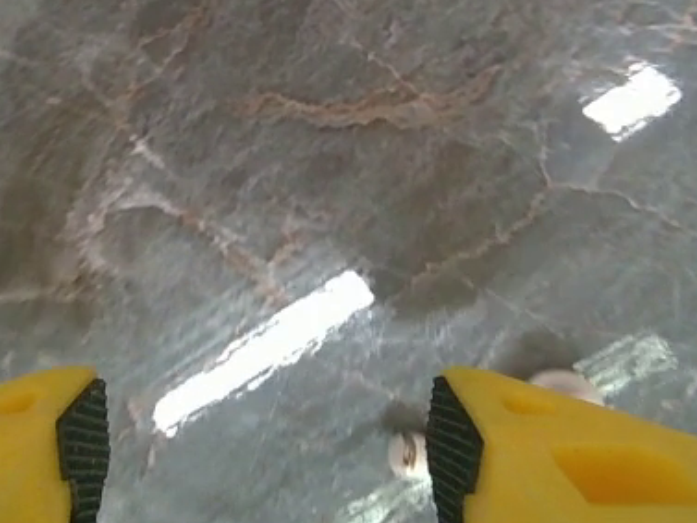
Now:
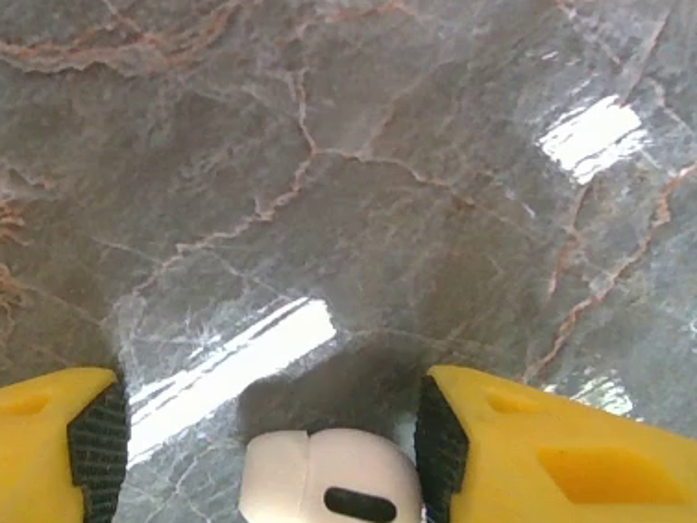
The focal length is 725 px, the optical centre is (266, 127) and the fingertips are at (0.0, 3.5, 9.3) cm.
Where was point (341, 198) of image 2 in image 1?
[567, 223]
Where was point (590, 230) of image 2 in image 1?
out of view
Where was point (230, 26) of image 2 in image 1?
[491, 86]
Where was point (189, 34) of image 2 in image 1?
[457, 93]
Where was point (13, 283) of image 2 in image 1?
[287, 297]
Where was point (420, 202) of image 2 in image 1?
[633, 225]
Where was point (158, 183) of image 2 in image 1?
[417, 214]
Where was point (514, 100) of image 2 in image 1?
out of view
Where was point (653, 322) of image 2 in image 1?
out of view
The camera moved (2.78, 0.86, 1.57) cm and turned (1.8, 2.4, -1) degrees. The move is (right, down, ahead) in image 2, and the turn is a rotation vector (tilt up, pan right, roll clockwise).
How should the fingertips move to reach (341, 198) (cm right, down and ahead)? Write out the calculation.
Same point in image 1: (567, 223)
Lens distortion: small
Without the rotation = (567, 223) rotated by (-1.8, -2.4, 1) degrees = (531, 249)
Shift in x = 531 - 341 = 190 px
Pixels from centre = 531 - 266 = 265 px
Depth = (focal length · move right - pixels from centre · move ahead) / shift = (725 · 2.78 - 265 · 1.57) / 190 = (2015.5 - 416.05) / 190 = 1599.45 / 190 = 8.4 cm
Right of the camera = (x - centre x) · depth / focal length = (341 - 266) · 8.4 / 725 = 0.9 cm
Down from the camera = (y - centre y) · depth / focal length = (198 - 127) · 8.4 / 725 = 0.8 cm
Offset = (right, down, depth) - fingertips = (0.9, 0.8, 8.4) - (0.0, 3.5, 9.3) = (0.9, -2.7, -0.9) cm
If I closed now, would that point be between the fingertips? no
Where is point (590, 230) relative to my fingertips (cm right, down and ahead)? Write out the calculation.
Same point in image 1: out of view, so can't triangulate
Depth by eye ≈ 8.6 cm
Right of the camera = (x - centre x) · depth / focal length = (590 - 266) · 8.6 / 725 = 3.8 cm
Down from the camera = (y - centre y) · depth / focal length = (230 - 127) · 8.6 / 725 = 1.2 cm
Offset = (right, down, depth) - fingertips = (3.8, 1.2, 8.6) - (0.0, 3.5, 9.3) = (3.8, -2.3, -0.7) cm
If I closed now, would that point be between the fingertips? no
